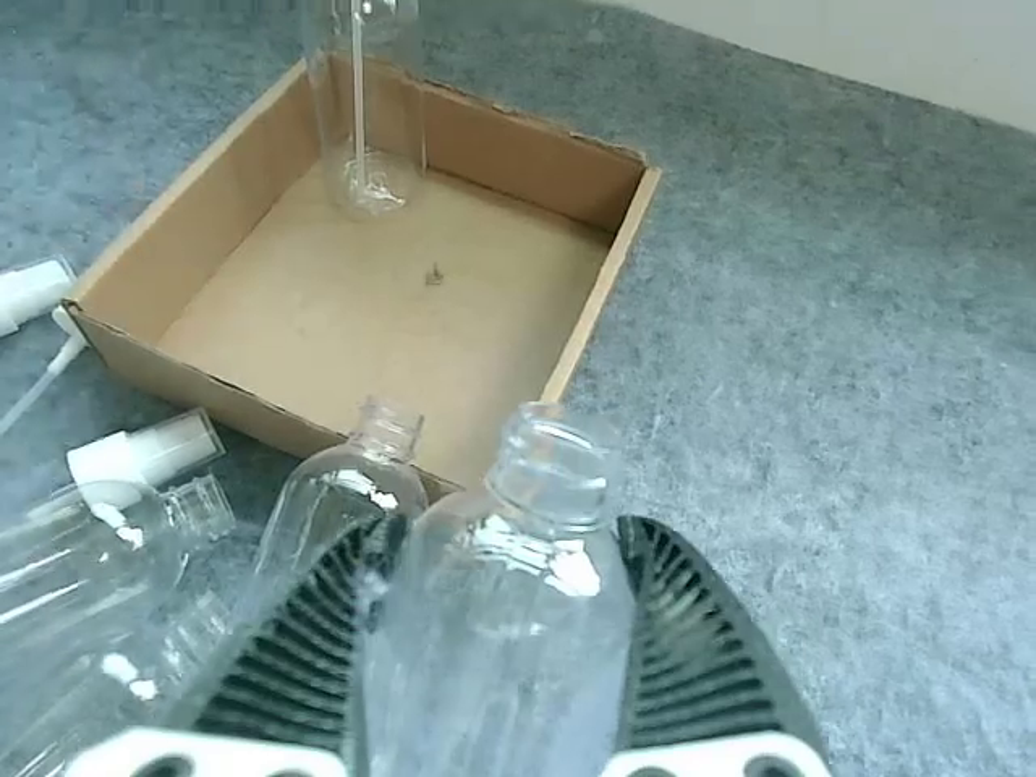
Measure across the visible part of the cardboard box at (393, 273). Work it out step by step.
Physical size ≈ 15.3 cm
Edges: (177, 181), (580, 353)
Apparent size = √((580 − 177)² + (353 − 181)²) = 438 px
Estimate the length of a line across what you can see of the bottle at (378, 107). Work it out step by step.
Physical size ≈ 4.1 cm
Edges: (316, 110), (421, 105)
Apparent size = √((421 − 316)² + (110 − 105)²) = 105 px
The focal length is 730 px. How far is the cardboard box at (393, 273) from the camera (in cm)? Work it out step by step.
Distance = focal length × physical size ÷ apparent size = 730 × 15.3 ÷ 438 = 25.5 cm
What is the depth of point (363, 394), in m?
0.265
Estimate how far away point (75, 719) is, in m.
0.199
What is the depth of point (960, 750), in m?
0.224
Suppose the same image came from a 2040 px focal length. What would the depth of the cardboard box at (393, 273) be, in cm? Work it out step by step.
Distance = focal length × physical size ÷ apparent size = 2040 × 15.3 ÷ 438 = 71.3 cm
